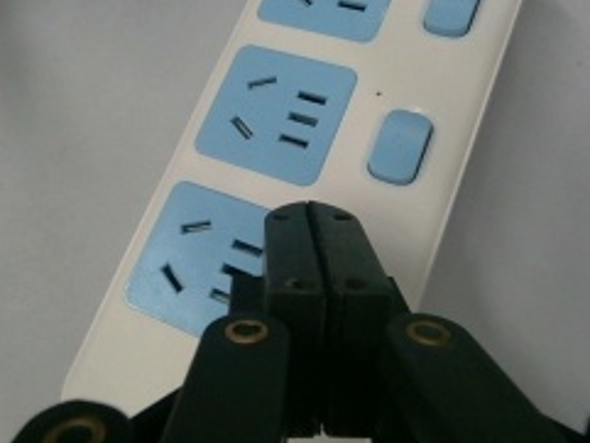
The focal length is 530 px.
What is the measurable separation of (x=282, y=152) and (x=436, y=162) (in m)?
0.037

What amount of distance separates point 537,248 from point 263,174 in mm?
75

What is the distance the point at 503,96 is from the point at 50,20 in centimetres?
16.6

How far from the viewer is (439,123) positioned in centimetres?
12.9

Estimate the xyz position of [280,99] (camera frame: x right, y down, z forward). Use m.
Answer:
(-0.004, -0.032, 0.137)

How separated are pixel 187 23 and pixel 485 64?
0.348ft

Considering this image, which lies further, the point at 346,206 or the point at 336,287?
the point at 346,206

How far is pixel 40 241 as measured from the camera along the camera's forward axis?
0.169 meters

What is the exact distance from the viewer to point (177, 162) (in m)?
0.136

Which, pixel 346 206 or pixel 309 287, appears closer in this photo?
pixel 309 287

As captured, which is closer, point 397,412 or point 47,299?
point 397,412

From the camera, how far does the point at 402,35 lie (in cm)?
13.7

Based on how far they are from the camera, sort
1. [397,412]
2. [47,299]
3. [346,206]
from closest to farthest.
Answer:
[397,412] < [346,206] < [47,299]

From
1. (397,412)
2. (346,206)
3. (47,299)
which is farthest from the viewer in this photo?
(47,299)

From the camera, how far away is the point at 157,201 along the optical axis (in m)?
0.134

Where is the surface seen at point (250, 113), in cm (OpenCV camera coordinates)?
(-1.2, -2.8, 13.7)

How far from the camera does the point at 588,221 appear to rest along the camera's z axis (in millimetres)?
146

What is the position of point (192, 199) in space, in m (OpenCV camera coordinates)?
(-0.026, -0.006, 0.132)

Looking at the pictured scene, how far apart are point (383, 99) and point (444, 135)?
17 millimetres

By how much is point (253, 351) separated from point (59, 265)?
0.401 ft

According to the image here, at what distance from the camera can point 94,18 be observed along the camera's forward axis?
0.636 ft

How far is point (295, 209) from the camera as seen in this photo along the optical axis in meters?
0.098

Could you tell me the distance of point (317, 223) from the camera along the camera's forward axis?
0.092 metres
